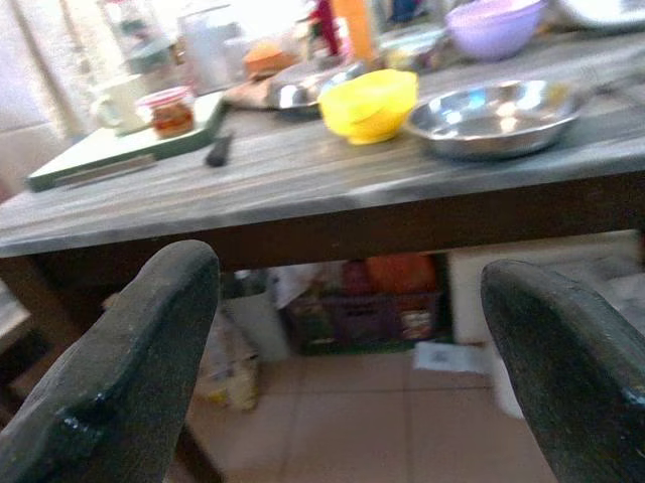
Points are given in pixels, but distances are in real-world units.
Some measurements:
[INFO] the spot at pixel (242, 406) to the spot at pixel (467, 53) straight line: 92 centimetres.
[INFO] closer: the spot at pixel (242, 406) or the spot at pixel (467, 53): The spot at pixel (467, 53).
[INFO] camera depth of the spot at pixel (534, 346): 8 centimetres.
